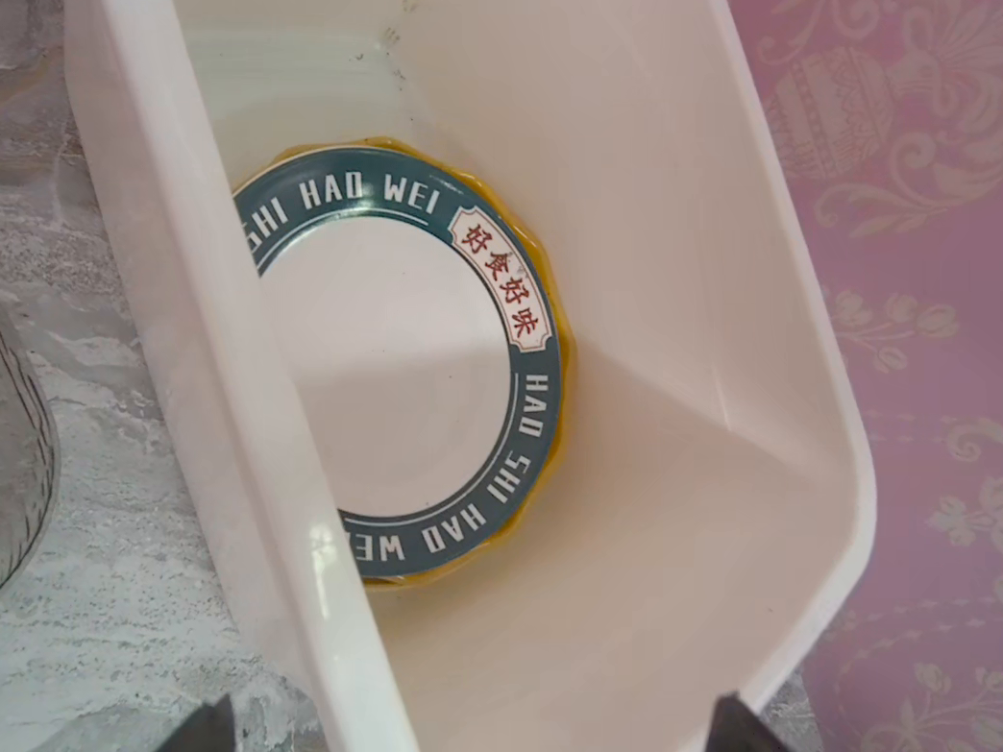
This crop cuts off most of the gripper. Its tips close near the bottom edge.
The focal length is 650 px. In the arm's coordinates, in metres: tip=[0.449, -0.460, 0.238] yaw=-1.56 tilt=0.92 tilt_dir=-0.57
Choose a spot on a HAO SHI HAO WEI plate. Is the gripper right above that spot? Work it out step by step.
HAO SHI HAO WEI plate: pixel (404, 277)
Spot straight below the gripper: (355, 687)
Error right in the picture ≈ 0.084 m
Error up in the picture ≈ 0.145 m
Picture right, in the arm's axes = (cos(yaw), sin(yaw)) = (cos(-1.56), sin(-1.56)) = (0.011, -1.000)
Picture up, in the arm's axes = (-sin(yaw), cos(yaw)) = (1.000, 0.011)
Move = error right · picture right + error up · picture up = 0.084 · (0.011, -1.000) + 0.145 · (1.000, 0.011) = (0.146, -0.082) m
Target = tip + move = (0.449, -0.460) + (0.146, -0.082) = (0.595, -0.542) m
Length of the move = √(0.146² + (-0.082)²) = 0.167 m
Lined up (within 0.02 m)? 0.167 ≥ 0.02, so no
